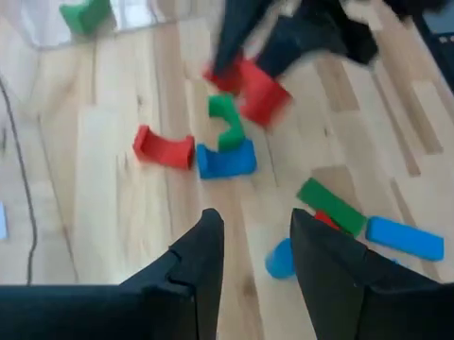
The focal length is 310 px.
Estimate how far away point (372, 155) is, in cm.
36.9
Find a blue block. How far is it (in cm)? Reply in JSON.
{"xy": [225, 161], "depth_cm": 34.1}
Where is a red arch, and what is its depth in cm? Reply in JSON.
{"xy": [163, 149], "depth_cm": 34.4}
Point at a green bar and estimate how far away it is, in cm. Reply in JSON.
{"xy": [330, 208], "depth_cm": 32.4}
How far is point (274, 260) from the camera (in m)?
0.288
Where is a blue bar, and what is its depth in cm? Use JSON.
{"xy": [405, 235], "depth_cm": 31.5}
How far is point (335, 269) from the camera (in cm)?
7.1
